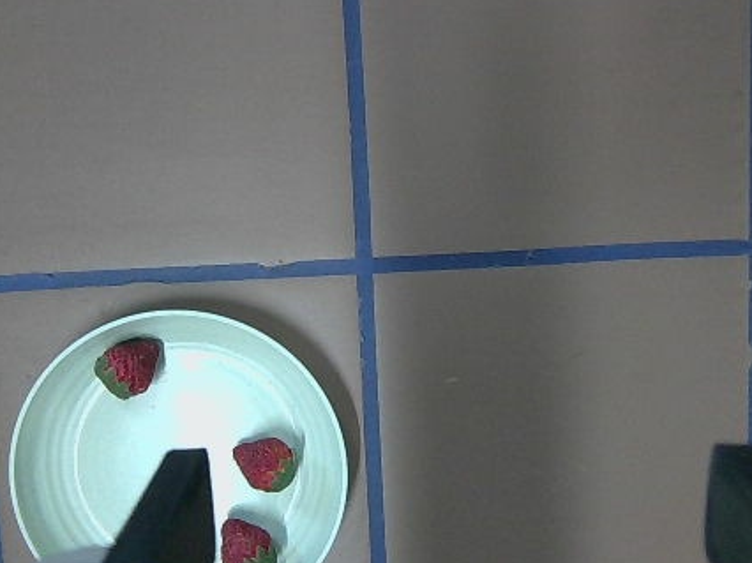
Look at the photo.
The pale mint-green plate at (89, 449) appears at a camera distance of 50.3 cm.
Relative to the end effector, the pale mint-green plate falls on the left.
